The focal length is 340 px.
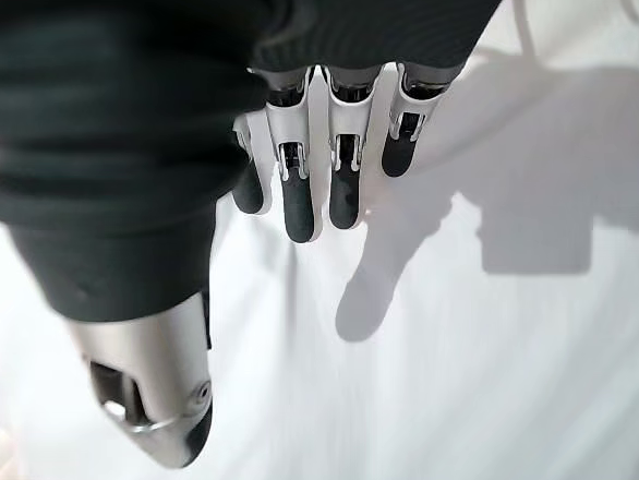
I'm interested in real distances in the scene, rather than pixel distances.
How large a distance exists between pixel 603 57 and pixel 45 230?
24.8 centimetres

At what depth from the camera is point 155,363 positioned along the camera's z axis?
66 mm

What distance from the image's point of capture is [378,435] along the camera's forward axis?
19.2 cm

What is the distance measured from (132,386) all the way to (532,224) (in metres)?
0.197

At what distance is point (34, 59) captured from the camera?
0.041 metres

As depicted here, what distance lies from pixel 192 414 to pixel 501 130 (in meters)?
0.198

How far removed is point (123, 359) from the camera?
63 mm

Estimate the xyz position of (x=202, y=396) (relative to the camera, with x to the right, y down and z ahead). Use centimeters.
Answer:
(-2.8, 3.8, 7.9)

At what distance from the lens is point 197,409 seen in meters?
0.078

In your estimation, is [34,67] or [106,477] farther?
[106,477]

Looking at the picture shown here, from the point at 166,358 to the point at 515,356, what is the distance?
0.184 metres

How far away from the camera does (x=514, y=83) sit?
0.639 ft

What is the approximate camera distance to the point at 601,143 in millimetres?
187

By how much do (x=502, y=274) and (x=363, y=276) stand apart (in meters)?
0.072

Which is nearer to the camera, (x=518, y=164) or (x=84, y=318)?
(x=84, y=318)

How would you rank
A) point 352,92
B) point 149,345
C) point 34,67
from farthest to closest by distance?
1. point 352,92
2. point 149,345
3. point 34,67

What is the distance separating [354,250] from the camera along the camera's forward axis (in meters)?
0.200

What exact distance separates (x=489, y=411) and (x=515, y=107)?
0.162 meters

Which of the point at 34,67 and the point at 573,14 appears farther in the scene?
the point at 573,14

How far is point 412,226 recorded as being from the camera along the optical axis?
0.197m

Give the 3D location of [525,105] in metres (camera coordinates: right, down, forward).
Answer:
(0.107, -0.070, 0.193)

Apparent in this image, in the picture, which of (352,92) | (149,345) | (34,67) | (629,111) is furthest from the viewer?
(629,111)

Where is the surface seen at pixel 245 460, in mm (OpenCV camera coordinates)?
(-45, 137, 202)
